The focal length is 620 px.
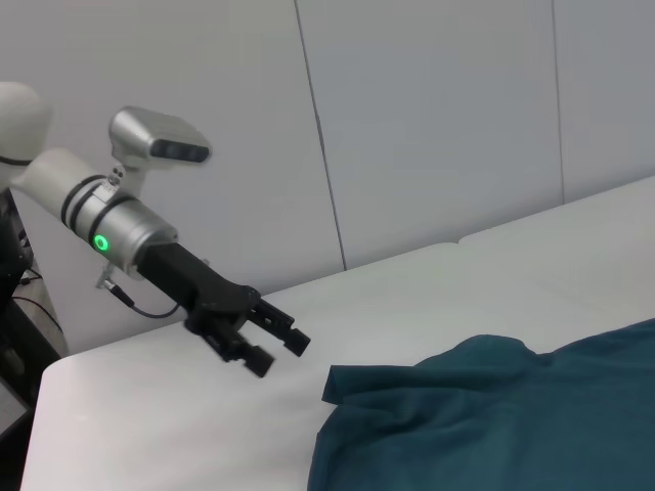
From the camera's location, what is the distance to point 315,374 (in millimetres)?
649

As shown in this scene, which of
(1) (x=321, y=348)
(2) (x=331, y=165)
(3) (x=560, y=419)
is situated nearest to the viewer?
(3) (x=560, y=419)

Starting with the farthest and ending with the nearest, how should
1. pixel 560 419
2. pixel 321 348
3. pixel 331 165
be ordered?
pixel 331 165 → pixel 321 348 → pixel 560 419

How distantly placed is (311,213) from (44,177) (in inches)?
15.83

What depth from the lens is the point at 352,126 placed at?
0.84 m

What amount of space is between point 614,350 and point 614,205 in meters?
0.44

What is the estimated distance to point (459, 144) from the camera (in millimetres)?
897

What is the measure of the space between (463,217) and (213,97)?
0.41m

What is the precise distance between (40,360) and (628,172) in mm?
1490

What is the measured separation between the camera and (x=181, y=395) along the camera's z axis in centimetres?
66.1

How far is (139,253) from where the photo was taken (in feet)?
1.68

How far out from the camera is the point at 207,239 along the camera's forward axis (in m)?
0.83

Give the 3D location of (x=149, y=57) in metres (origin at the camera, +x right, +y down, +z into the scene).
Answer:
(-0.216, -0.222, 0.732)

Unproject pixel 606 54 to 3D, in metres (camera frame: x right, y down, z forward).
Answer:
(0.397, -0.281, 0.913)

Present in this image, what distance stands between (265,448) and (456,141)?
534 millimetres

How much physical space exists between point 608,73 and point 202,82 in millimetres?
594

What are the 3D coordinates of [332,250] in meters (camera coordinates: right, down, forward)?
(-0.003, 0.005, 0.899)

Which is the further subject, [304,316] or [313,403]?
[304,316]

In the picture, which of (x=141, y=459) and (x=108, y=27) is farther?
(x=108, y=27)

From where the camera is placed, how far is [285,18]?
0.76 m

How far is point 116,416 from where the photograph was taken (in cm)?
64.7

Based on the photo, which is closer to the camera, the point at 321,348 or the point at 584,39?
the point at 321,348

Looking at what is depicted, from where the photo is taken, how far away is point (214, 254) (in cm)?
84.4
